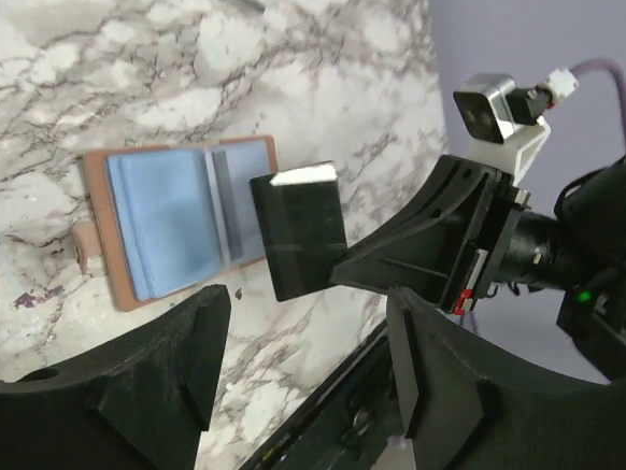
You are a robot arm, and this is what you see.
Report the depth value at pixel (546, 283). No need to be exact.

31 cm

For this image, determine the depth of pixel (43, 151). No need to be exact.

25 cm

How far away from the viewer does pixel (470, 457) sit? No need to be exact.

7 cm

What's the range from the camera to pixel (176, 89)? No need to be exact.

31 cm

